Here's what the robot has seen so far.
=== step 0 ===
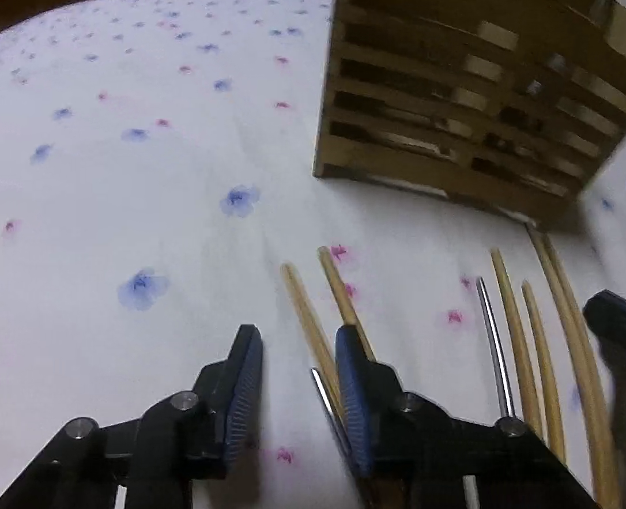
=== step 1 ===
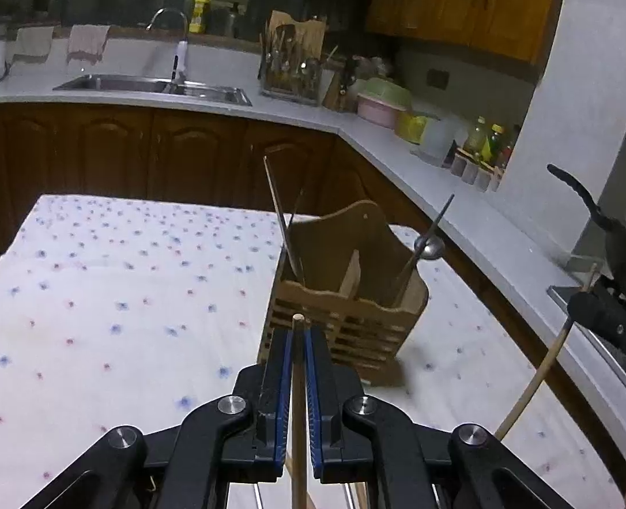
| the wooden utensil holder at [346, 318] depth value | 336 millimeters. |
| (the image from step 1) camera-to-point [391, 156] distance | 1131 millimeters. |
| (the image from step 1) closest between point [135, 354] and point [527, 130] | Point [135, 354]. |
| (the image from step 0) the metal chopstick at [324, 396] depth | 116 millimeters. |
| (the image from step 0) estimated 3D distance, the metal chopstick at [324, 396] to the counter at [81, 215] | 132 millimeters. |
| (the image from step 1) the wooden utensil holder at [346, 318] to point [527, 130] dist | 897 millimeters. |
